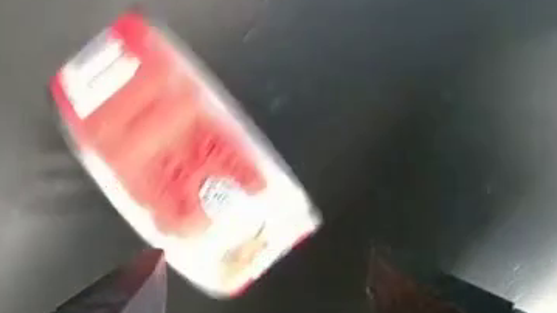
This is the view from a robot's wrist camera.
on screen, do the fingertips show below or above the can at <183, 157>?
In the image, the fingertips are below the can at <183, 157>.

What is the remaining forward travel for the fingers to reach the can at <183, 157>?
Estimated 0.013 meters.

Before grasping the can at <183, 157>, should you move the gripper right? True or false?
False

